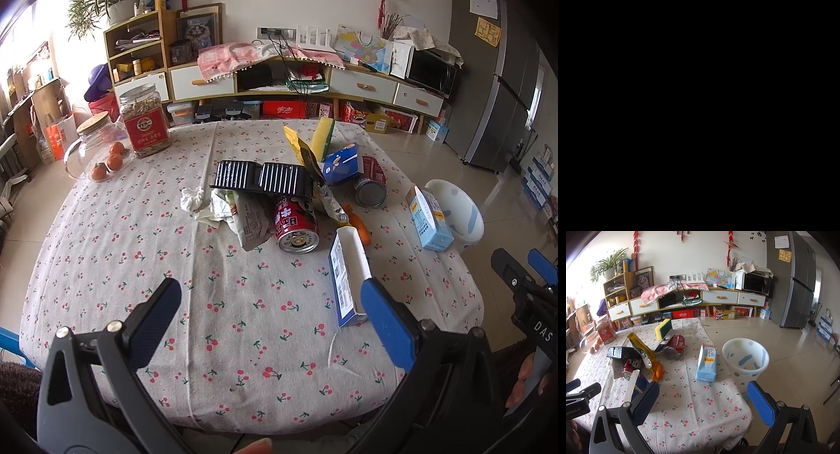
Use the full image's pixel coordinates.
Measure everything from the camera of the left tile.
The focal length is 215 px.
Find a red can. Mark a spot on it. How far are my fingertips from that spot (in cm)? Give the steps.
Where the fingertips would meet: at (270, 276), depth ≈ 13.1 cm
Red can: at (297, 223), depth ≈ 23.1 cm
Forward = object depth − fingertip depth = 23.1 − 13.1 = 10.0 cm
Right of the fingertips ≈ 2.9 cm
Down from the fingertips ≈ -3.0 cm
Distance = √(forward² + right² + down²) = √(10.0² + 2.9² + (-3.0)²) = 10.8 cm
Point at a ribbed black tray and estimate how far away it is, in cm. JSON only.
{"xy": [261, 176], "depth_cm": 22.1}
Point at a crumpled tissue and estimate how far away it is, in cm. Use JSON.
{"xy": [192, 199], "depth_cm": 28.7}
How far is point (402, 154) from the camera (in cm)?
106.8
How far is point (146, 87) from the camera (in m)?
0.334
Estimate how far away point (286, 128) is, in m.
0.265
